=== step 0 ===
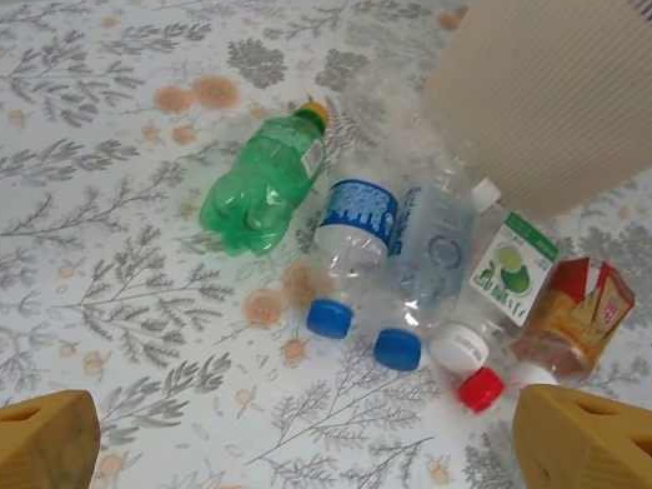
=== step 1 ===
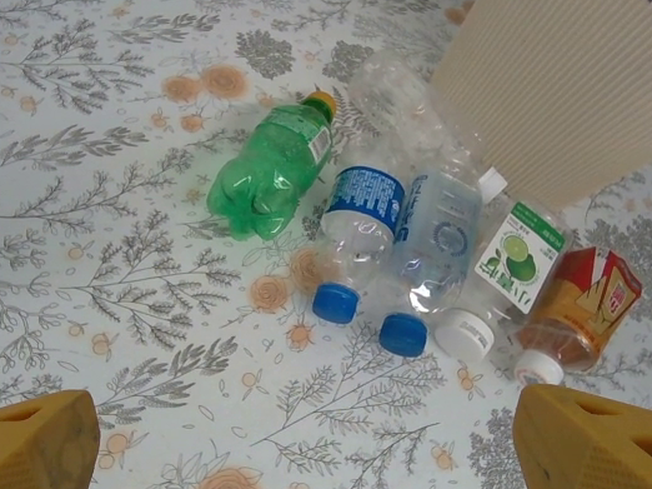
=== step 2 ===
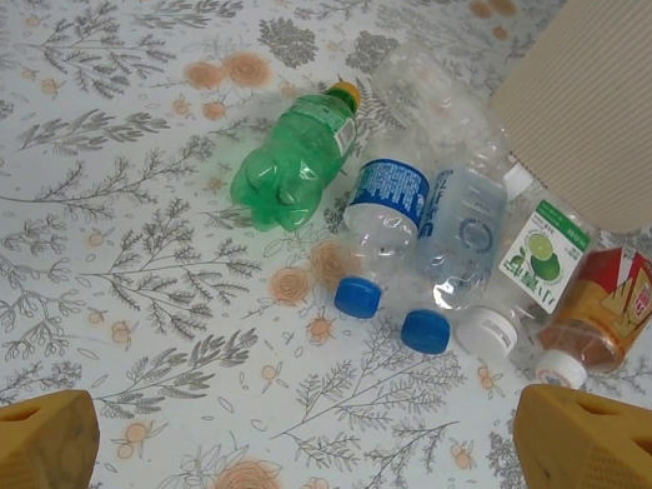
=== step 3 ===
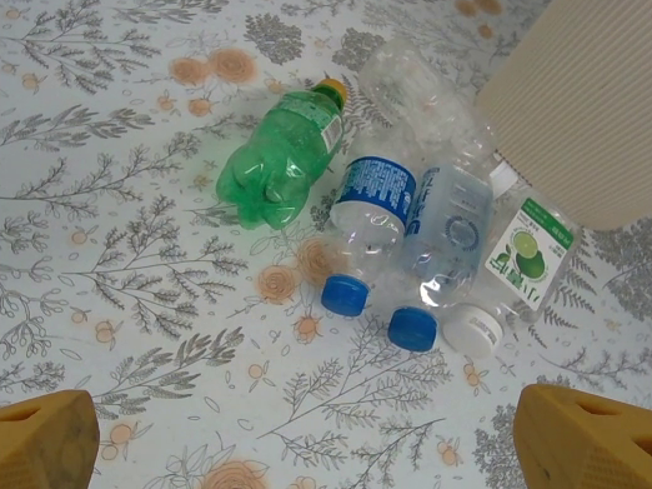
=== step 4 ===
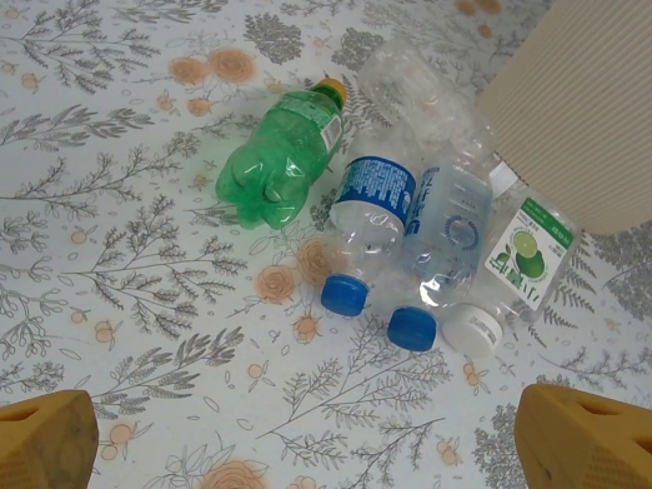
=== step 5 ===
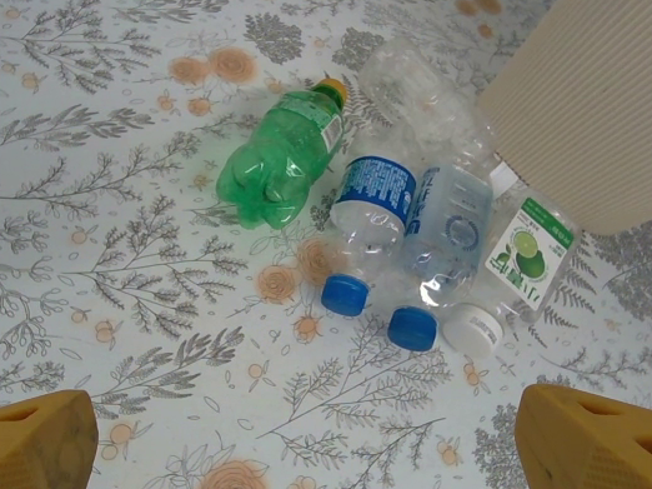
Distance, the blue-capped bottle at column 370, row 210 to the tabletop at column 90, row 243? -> Approximately 7.6in.
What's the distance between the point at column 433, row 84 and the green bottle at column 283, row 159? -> Approximately 7.9in.
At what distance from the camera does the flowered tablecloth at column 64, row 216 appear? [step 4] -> Approximately 12.7in.
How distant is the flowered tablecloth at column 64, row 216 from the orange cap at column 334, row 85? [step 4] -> Approximately 9.3in.
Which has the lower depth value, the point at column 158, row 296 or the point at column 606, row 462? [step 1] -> The point at column 606, row 462.
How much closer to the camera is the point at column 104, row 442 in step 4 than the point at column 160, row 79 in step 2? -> 4.6in.
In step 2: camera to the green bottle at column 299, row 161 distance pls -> Approximately 12.9in.
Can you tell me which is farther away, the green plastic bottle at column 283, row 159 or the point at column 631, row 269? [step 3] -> The point at column 631, row 269.
